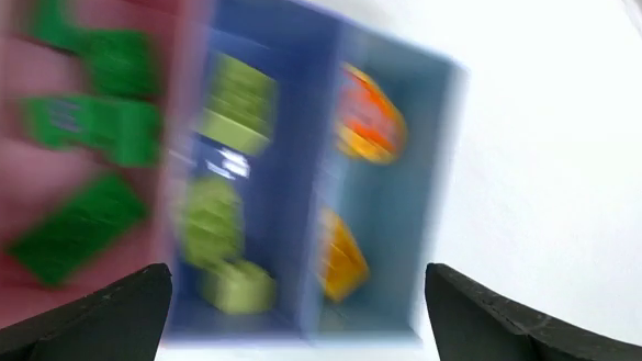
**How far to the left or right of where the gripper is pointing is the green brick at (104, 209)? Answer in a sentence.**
Centering the tool tip on the green brick at (104, 209) calls for a sideways translation of 103 mm left.

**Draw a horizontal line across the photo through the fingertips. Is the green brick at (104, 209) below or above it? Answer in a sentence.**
The green brick at (104, 209) appears above the fingertips in the photo.

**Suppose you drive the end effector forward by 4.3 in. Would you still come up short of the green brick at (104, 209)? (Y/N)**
N.

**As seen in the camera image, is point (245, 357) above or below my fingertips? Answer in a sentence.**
Point (245, 357) appears below the fingertips in the camera image.

